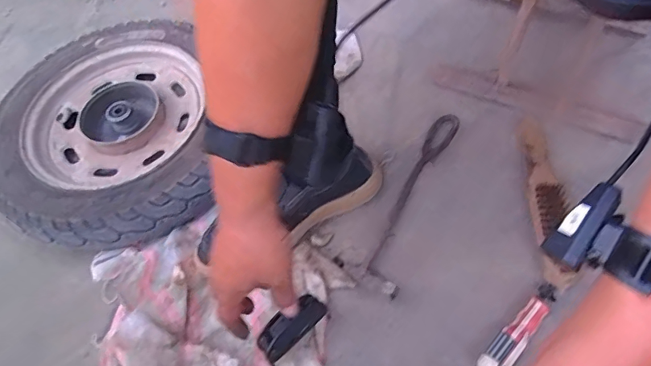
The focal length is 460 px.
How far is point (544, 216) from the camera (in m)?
0.630
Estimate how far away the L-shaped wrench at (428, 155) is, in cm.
65.8
